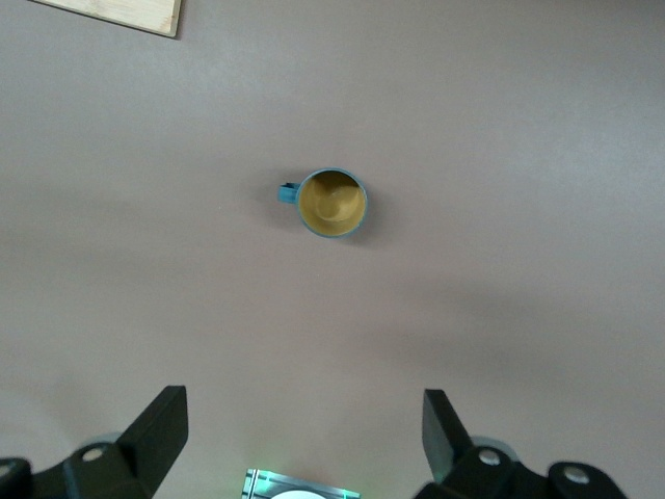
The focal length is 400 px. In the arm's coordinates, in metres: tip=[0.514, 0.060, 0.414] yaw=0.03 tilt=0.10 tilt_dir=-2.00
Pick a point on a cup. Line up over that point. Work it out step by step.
Cup: pixel (328, 200)
Where the gripper would land: (337, 232)
Offset right in the image ≈ -0.012 m
Offset up in the image ≈ 0.046 m
Image right, in the arm's axes = (cos(yaw), sin(yaw)) = (cos(0.03), sin(0.03)) = (1.000, 0.030)
Image up, in the arm's axes = (-sin(yaw), cos(yaw)) = (-0.030, 1.000)
Move = offset right * image right + offset up * image up = -0.012 * (1.000, 0.030) + 0.046 * (-0.030, 1.000) = (-0.013, 0.046) m
New position = tip + move = (0.514, 0.060) + (-0.013, 0.046) = (0.501, 0.106) m
Length of the move = sqrt((-0.013)^2 + 0.046^2) = 0.048 m
Lined up already (within 0.02 m)? 0.048 >= 0.02, so no
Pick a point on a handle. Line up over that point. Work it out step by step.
Handle: pixel (287, 194)
Where the gripper would land: (337, 232)
Offset right in the image ≈ -0.056 m
Offset up in the image ≈ 0.060 m
Image right, in the arm's axes = (cos(yaw), sin(yaw)) = (cos(0.03), sin(0.03)) = (1.000, 0.030)
Image up, in the arm's axes = (-sin(yaw), cos(yaw)) = (-0.030, 1.000)
Move = offset right * image right + offset up * image up = -0.056 * (1.000, 0.030) + 0.060 * (-0.030, 1.000) = (-0.058, 0.058) m
New position = tip + move = (0.514, 0.060) + (-0.058, 0.058) = (0.456, 0.118) m
Length of the move = sqrt((-0.058)^2 + 0.058^2) = 0.082 m
Lined up already (within 0.02 m)? 0.082 >= 0.02, so no
